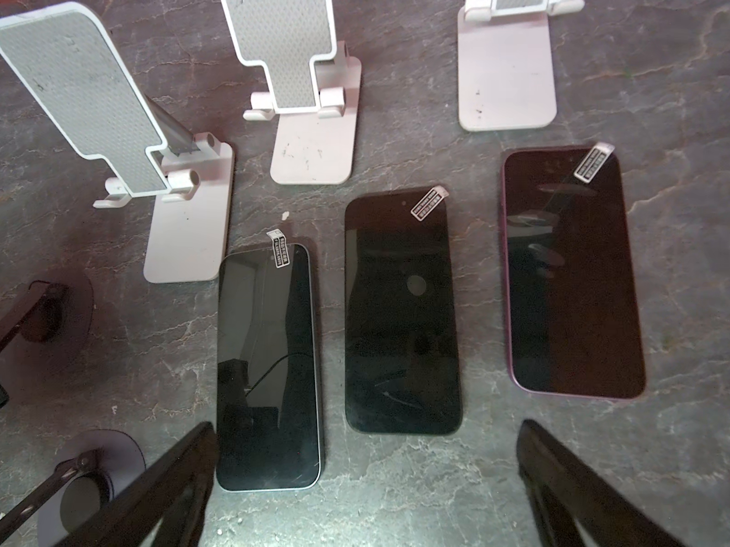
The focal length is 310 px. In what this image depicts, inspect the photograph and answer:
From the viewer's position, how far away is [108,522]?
6.2 cm

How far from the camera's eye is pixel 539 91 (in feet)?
0.725

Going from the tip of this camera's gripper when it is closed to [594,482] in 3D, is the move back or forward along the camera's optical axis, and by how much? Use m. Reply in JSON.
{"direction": "back", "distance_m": 0.026}

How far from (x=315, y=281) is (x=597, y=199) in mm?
192

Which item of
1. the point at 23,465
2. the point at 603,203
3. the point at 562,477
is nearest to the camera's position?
the point at 562,477

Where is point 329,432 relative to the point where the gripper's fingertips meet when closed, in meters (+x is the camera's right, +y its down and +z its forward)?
(-0.021, 0.048, 0.105)

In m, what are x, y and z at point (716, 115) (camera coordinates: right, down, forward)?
(0.235, -0.099, 0.205)

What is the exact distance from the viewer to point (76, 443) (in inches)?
8.84

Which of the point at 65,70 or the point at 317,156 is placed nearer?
the point at 65,70

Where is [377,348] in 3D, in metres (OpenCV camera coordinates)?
(0.008, 0.045, 0.200)

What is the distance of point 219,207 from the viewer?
24.2cm

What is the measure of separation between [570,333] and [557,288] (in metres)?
0.026

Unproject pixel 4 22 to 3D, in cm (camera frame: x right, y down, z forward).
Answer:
(-17.8, -11.6, 14.7)

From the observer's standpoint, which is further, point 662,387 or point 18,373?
point 18,373

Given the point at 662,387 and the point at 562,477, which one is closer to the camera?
the point at 562,477

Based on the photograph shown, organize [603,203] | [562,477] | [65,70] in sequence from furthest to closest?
[603,203] > [65,70] > [562,477]

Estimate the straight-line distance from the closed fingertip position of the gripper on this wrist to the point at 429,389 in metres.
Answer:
0.104

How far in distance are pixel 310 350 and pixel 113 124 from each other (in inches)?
6.84

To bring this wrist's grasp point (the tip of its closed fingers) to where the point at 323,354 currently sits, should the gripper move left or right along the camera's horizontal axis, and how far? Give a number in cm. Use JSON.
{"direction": "left", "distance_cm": 2.6}

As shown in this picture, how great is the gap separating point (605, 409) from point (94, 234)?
39.7cm

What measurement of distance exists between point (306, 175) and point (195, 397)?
0.563 feet

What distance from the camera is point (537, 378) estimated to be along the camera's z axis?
182 millimetres

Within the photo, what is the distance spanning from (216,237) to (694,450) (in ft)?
1.054

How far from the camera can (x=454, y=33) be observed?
0.253m

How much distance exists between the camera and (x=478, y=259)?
21.0 cm

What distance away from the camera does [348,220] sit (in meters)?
0.222

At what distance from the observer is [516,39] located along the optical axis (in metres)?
0.233
